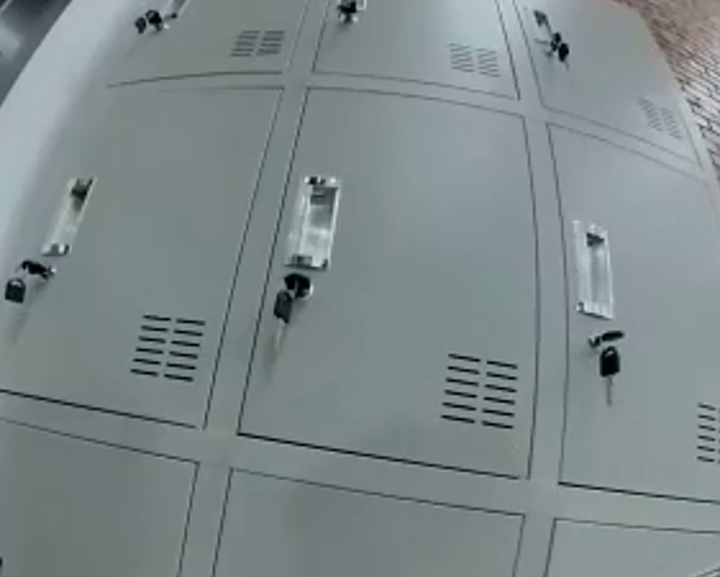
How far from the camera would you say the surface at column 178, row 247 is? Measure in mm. 377 millimeters
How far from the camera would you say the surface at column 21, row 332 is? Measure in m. 0.326 meters
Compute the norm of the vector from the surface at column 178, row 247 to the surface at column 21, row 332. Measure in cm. 20.1 centimeters
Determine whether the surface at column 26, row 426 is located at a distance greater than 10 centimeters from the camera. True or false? true
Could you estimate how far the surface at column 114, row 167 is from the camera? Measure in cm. 42.3 centimeters
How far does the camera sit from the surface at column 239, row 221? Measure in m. 0.393 meters
